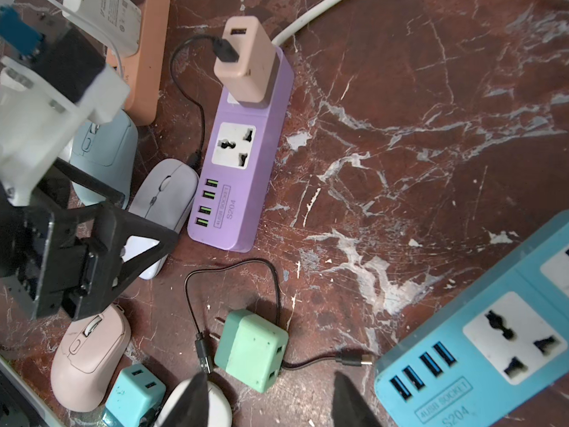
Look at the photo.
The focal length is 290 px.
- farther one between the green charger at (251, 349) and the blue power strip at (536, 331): the green charger
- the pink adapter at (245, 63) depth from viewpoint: 0.191m
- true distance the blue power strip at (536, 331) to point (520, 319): 0.008m
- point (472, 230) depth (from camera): 0.203m
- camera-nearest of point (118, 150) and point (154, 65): point (118, 150)
